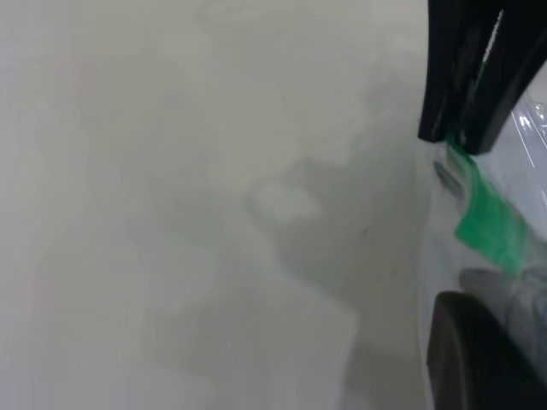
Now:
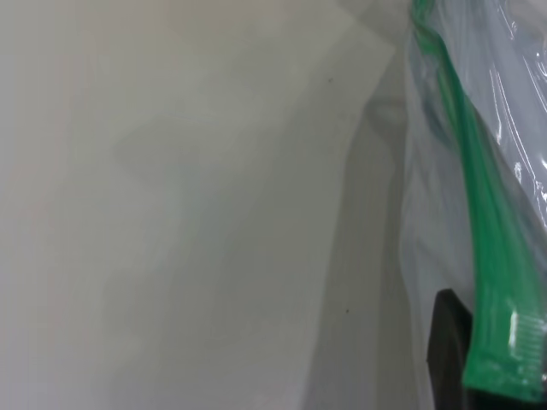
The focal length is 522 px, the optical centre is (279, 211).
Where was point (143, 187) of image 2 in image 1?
[178, 374]
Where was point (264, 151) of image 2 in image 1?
[300, 323]
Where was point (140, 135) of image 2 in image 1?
[174, 313]
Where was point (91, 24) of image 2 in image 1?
[126, 195]
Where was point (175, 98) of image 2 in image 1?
[208, 268]
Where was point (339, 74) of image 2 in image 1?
[372, 229]
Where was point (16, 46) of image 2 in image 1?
[54, 224]
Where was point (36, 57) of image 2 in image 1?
[73, 235]
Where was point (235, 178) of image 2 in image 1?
[272, 357]
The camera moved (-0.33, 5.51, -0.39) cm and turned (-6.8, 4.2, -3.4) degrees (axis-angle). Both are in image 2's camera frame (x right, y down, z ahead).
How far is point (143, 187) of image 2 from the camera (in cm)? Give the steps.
Match in image 1: (178, 374)
Lens distortion: small
Corrected for the turn = (178, 374) rotated by (6.8, -4.2, 3.4) degrees = (134, 303)
Shift in y = 303 − 187 = 116 px
Pixels from centre = 303 − 211 = 92 px
Depth = (focal length × move down − pixels from centre × move ahead) ÷ shift = (522 × 5.51 − 92 × (-0.39)) ÷ 116 = (2876.22 − (-35.88)) ÷ 116 = 2912.1 ÷ 116 = 25.1 cm
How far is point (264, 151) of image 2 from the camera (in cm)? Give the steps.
Match in image 1: (300, 323)
Lens distortion: small
Corrected for the turn = (300, 323) rotated by (6.8, -4.2, 3.4) degrees = (257, 259)
Shift in y = 259 − 151 = 108 px
Pixels from centre = 259 − 211 = 48 px
Depth = (focal length × move down − pixels from centre × move ahead) ÷ shift = (522 × 5.51 − 48 × (-0.39)) ÷ 108 = (2876.22 − (-18.72)) ÷ 108 = 2894.94 ÷ 108 = 26.8 cm
